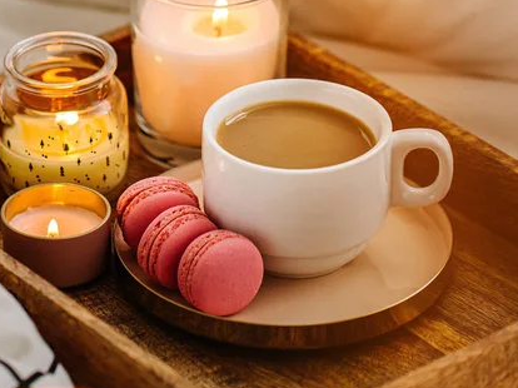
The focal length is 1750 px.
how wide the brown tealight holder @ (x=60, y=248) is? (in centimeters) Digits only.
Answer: 5.4
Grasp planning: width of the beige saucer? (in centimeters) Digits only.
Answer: 13.3
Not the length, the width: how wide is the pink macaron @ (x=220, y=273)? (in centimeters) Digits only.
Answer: 3.8
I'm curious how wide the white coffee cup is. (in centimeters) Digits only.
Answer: 11.0
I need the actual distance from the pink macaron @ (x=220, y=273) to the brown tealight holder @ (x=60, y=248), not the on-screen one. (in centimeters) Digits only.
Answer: 8.2
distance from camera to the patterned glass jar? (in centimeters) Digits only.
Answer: 86.2
